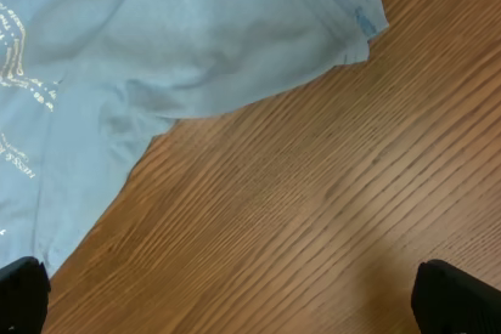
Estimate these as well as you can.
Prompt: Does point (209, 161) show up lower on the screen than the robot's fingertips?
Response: no

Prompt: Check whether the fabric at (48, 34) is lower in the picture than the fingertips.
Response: no

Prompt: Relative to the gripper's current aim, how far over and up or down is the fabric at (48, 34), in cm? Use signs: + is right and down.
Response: (-14, -2)

